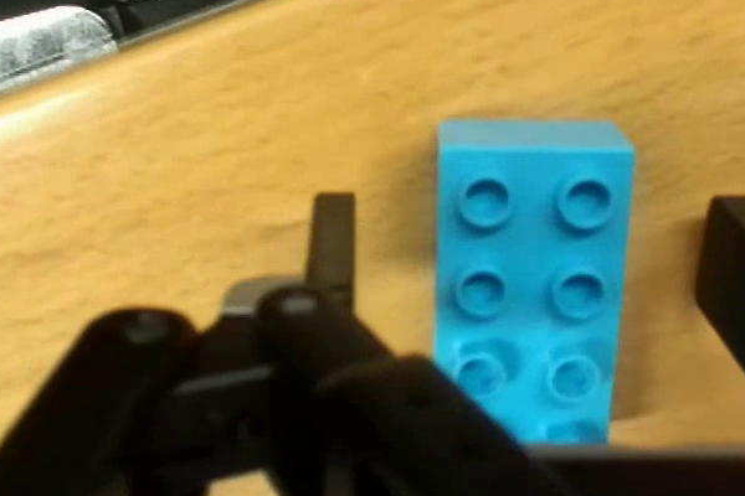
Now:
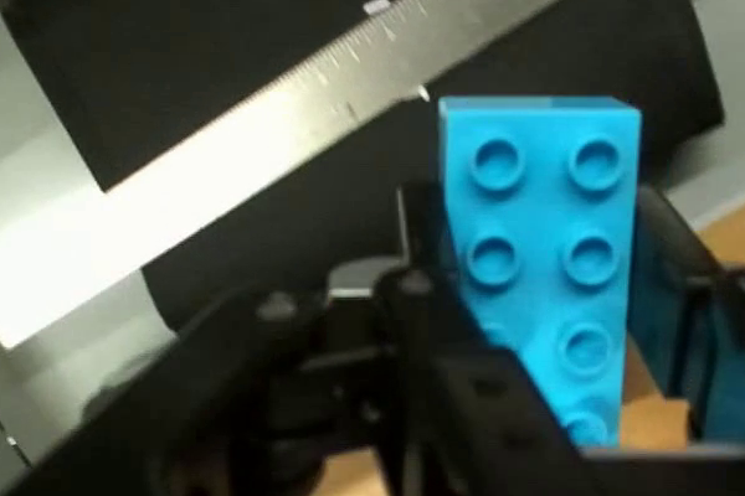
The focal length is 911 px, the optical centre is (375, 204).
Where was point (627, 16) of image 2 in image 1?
out of view
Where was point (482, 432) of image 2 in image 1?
on the gripper
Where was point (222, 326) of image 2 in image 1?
on the gripper
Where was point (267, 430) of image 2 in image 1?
on the gripper
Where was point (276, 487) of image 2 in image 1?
on the gripper
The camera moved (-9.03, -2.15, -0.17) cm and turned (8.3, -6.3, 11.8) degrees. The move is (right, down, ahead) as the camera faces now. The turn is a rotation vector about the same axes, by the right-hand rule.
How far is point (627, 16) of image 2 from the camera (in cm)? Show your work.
In image 1: out of view, so can't triangulate
Depth ≈ 33.3 cm
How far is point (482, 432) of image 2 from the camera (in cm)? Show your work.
In image 1: it moves with the camera, so can't triangulate
Depth ≈ 8.9 cm
